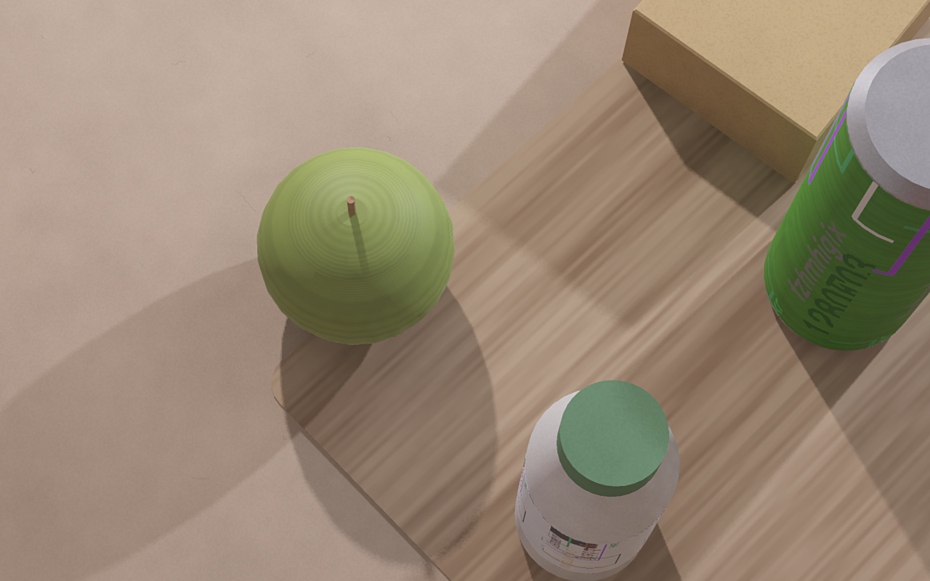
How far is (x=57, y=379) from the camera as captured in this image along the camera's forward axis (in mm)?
581

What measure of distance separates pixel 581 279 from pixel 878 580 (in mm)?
141

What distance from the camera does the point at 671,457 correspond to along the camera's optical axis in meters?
0.492

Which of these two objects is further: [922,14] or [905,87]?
[922,14]

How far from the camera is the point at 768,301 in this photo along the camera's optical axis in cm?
59.5

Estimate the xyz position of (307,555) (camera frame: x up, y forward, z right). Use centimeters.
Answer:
(-8.7, 56.3, -5.2)

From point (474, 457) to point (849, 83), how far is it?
17.9cm

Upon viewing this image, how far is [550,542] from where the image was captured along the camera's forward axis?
52.3 centimetres

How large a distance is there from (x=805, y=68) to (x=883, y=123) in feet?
0.379

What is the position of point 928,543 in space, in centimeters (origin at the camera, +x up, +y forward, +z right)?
(-8.4, 56.8, 15.4)

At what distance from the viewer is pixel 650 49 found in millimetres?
603

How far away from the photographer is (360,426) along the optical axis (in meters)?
0.577

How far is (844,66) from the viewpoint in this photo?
0.583 metres

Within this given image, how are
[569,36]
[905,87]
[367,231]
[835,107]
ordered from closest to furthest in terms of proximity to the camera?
[905,87], [367,231], [835,107], [569,36]

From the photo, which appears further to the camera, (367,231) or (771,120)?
(771,120)

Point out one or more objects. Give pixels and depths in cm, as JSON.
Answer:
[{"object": "can", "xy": [862, 213], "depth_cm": 48.9}]

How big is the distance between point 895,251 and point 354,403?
0.189 meters

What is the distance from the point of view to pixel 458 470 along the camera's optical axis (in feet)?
1.880
